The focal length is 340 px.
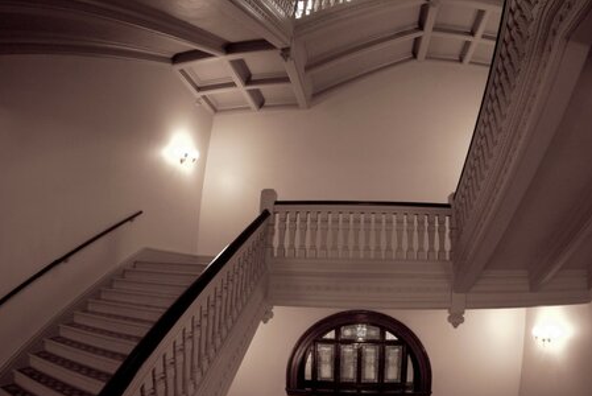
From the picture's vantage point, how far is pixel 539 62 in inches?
86.1

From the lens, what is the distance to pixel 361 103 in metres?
6.66

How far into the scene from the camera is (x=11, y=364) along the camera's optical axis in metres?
3.39

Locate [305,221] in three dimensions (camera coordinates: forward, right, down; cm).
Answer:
(398, 12, 28)

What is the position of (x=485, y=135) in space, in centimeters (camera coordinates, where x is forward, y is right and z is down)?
(298, 170, -55)

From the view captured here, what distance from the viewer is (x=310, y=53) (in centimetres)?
588

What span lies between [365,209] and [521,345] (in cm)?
428

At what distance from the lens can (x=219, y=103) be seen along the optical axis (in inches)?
266

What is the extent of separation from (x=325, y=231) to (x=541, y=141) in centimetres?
224

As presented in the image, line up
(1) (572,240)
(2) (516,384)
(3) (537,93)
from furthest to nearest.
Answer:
(2) (516,384), (1) (572,240), (3) (537,93)

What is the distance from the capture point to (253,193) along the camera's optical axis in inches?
254

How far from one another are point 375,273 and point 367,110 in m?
3.84

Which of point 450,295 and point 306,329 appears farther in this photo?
point 306,329

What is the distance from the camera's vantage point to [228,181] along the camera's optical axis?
6.58 meters

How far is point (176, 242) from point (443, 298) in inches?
167

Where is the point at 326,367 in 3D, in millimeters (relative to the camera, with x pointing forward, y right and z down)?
(5914, 550, 3024)

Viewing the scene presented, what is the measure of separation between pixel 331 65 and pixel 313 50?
0.38 meters

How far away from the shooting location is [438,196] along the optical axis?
6.06 meters

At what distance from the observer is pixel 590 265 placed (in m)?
3.95

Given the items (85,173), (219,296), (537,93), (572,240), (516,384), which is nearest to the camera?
(537,93)

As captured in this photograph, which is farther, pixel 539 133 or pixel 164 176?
pixel 164 176

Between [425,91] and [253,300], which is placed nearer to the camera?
[253,300]

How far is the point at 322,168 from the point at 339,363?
139 inches
